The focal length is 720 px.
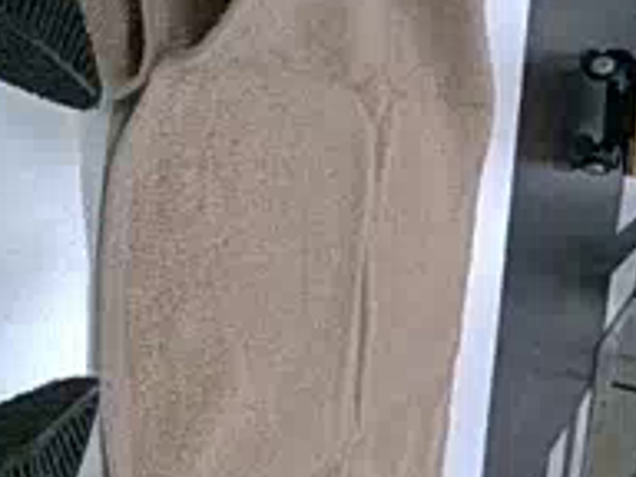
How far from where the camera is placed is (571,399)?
5.703 m

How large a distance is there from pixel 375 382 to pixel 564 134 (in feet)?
13.758

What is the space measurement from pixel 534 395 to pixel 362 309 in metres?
4.488

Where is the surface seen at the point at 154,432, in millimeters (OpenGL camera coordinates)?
(-58, -69, -259)

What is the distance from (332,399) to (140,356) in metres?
0.143

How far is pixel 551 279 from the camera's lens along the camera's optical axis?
14.660 ft

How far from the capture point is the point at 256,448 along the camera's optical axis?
1.038ft

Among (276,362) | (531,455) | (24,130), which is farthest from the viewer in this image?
(531,455)

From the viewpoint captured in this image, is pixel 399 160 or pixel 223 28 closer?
pixel 223 28

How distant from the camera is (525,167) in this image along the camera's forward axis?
362.5 cm

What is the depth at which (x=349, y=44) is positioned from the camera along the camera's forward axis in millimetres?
320

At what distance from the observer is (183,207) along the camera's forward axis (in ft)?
0.846

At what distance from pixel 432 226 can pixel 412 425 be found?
0.132 meters

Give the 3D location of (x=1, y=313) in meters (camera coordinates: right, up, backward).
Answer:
(-0.093, -0.022, -0.218)

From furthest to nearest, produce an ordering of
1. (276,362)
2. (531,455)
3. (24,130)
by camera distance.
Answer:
1. (531,455)
2. (276,362)
3. (24,130)

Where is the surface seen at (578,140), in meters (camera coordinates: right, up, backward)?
(1.698, 0.637, -4.576)

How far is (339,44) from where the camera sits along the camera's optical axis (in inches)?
12.35

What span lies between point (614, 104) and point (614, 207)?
2.040 m

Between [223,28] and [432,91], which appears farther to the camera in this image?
[432,91]

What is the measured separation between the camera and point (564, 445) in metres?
5.642

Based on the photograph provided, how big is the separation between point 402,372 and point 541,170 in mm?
3723

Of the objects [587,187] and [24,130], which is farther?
[587,187]

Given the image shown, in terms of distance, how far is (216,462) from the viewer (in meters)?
0.292
